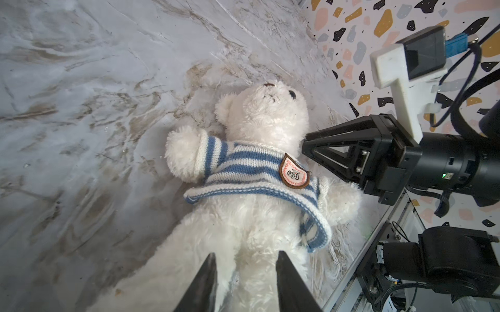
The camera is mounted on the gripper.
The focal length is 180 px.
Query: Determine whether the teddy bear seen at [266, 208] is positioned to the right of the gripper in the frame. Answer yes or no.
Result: yes
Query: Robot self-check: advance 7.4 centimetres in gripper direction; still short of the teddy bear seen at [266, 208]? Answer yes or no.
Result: no
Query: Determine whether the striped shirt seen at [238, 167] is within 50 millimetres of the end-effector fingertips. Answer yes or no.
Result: no
